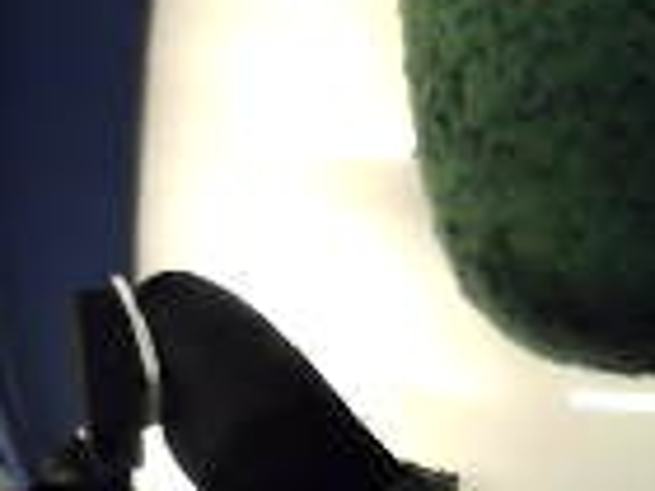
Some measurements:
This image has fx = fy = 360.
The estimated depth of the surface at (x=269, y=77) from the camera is 14.1 cm.
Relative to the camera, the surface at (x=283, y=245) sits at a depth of 17.1 cm.
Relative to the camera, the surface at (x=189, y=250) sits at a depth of 18.4 cm.
